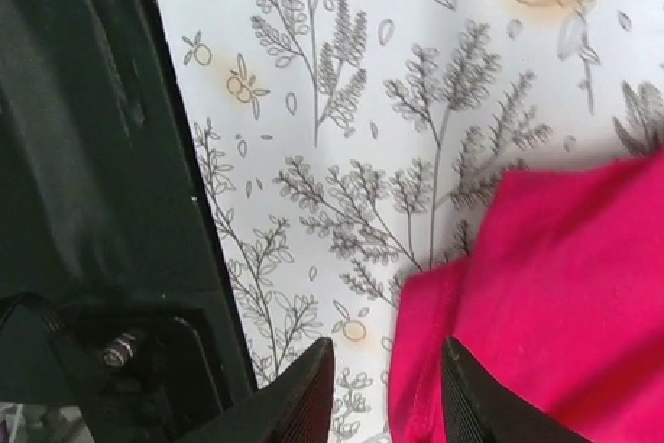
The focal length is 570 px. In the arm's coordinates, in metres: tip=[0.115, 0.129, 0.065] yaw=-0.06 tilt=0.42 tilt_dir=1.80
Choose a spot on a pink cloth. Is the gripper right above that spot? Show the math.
Pink cloth: pixel (661, 301)
Going straight down, the gripper lands at: (408, 256)
Offset right in the image ≈ 0.086 m
Offset up in the image ≈ -0.008 m
Image right, in the arm's axes = (cos(yaw), sin(yaw)) = (cos(-0.06), sin(-0.06)) = (0.998, -0.060)
Image up, in the arm's axes = (-sin(yaw), cos(yaw)) = (0.060, 0.998)
Move = offset right · image right + offset up · image up = 0.086 · (0.998, -0.060) + (-0.008) · (0.060, 0.998) = (0.085, -0.013) m
New position = tip + move = (0.115, 0.129) + (0.085, -0.013) = (0.200, 0.116) m
Distance to move = √(0.085² + (-0.013)²) = 0.086 m
Lined up (within 0.02 m)? 0.086 ≥ 0.02, so no
